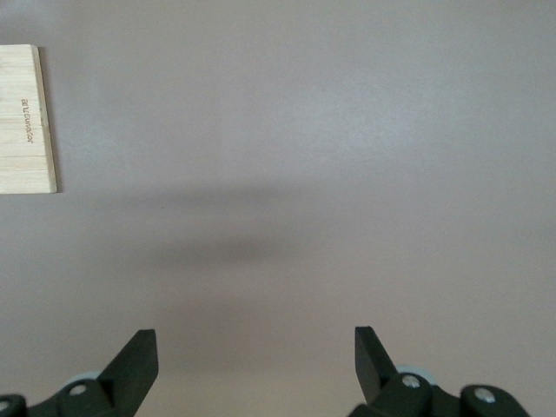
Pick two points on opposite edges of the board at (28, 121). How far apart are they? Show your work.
Physical span ~ 24.1 cm
Edge pixels: (28, 44), (28, 193)
Apparent span = 193 - 44 = 149 px
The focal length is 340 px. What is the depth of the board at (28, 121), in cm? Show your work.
Depth = focal length * physical span / apparent span = 340 * 24.1 / 149 = 55.0 cm
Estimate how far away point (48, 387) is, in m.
0.65
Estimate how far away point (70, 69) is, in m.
0.55
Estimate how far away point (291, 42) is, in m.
0.52
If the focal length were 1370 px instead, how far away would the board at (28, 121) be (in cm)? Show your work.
Depth = focal length * physical span / apparent span = 1370 * 24.1 / 149 = 221.6 cm
